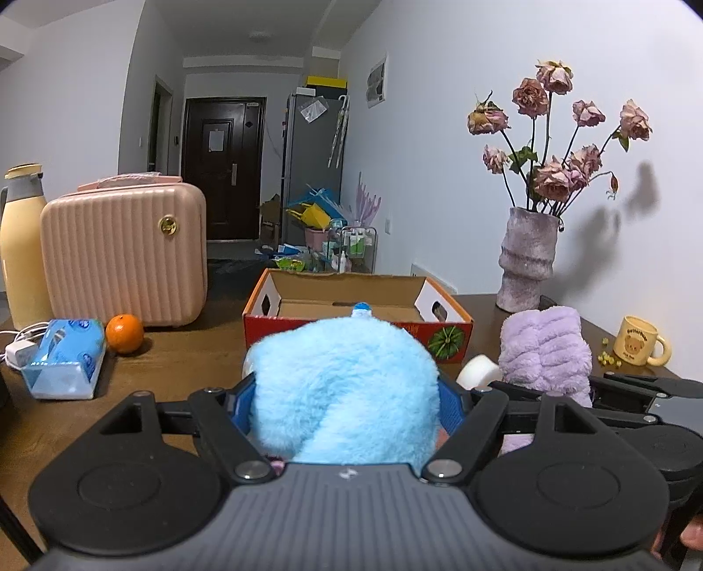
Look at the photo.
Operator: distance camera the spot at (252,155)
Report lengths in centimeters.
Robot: 429.7 cm, roughly.
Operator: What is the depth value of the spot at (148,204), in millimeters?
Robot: That's 412 mm.
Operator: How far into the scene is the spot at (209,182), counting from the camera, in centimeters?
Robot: Approximately 423.9 cm.
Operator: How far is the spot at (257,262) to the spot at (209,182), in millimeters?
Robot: My estimate is 3666 mm.
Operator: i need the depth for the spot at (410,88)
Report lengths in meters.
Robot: The depth is 1.603 m.
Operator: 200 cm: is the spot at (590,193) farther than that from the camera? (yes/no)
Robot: No
